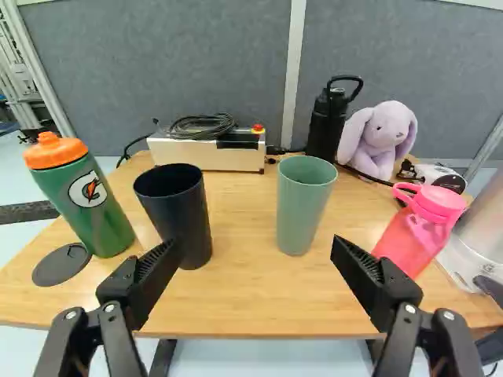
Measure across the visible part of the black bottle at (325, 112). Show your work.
Real size ≈ 7.1 cm
Opposite edges: (313, 108), (345, 120)
Size in pixels = √((345 − 313)² + (120 − 108)²) = 34 px
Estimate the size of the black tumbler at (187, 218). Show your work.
Real size ≈ 17.6 cm
Opposite edges: (159, 166), (209, 257)
Size in pixels = √((209 − 159)² + (257 − 166)²) = 104 px
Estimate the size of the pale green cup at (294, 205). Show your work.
Real size ≈ 17.3 cm
Opposite edges: (279, 245), (313, 157)
Size in pixels = √((313 − 279)² + (245 − 157)²) = 94 px
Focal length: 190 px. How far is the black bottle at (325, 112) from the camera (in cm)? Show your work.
Depth = focal length × real size / size in pixels = 190 × 7.1 / 34 = 39.7 cm
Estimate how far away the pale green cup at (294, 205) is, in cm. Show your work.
Depth = focal length × real size / size in pixels = 190 × 17.3 / 94 = 35.0 cm
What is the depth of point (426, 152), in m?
0.781
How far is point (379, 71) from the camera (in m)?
0.615
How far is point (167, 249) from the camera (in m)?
0.150
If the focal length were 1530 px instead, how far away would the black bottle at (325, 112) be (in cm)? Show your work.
Depth = focal length × real size / size in pixels = 1530 × 7.1 / 34 = 319.5 cm
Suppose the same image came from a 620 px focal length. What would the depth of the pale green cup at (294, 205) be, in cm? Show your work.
Depth = focal length × real size / size in pixels = 620 × 17.3 / 94 = 114.1 cm
